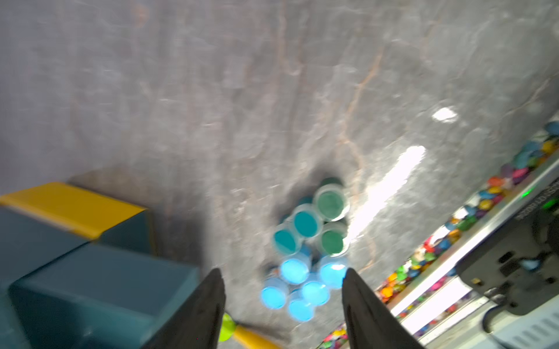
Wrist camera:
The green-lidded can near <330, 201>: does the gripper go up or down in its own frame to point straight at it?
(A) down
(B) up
(A) down
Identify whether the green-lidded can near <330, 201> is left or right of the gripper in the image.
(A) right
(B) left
(A) right
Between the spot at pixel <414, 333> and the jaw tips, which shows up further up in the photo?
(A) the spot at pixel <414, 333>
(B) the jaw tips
(B) the jaw tips
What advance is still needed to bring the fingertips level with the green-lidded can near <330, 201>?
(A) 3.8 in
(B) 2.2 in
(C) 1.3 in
(A) 3.8 in
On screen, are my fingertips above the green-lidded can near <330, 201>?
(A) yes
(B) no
(B) no
